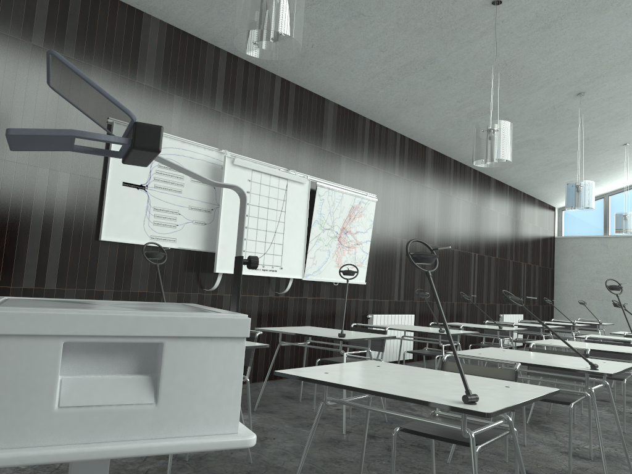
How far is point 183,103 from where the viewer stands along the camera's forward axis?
4.98 meters

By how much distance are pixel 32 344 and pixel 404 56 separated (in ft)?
18.5

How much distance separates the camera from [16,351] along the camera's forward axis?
1.02 metres

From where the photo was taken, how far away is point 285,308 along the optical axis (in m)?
5.91

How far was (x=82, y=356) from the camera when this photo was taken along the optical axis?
3.66 ft

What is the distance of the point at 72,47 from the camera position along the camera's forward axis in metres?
4.22

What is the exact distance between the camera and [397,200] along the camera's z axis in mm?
7696

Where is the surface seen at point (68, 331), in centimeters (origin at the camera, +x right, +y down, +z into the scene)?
(-47, 18, 105)

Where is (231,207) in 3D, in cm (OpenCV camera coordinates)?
(-78, -28, 506)

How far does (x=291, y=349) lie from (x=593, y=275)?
30.3 ft

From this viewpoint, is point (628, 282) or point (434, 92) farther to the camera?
point (628, 282)

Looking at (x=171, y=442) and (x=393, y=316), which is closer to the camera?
(x=171, y=442)

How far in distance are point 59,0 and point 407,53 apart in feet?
11.3

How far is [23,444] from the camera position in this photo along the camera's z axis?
102 cm

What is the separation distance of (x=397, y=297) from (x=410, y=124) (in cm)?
241

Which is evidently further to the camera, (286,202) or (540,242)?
(540,242)

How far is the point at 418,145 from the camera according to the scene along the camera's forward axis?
27.0 ft

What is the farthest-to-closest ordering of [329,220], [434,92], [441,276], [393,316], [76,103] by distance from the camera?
[441,276] > [393,316] > [434,92] > [329,220] > [76,103]

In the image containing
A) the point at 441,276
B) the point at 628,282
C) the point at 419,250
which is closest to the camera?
the point at 419,250

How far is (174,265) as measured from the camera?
4.83 m

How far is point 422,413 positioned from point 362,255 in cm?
258

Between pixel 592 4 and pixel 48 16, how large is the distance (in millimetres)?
5175

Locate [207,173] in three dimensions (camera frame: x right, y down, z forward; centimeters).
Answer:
(-101, -59, 509)
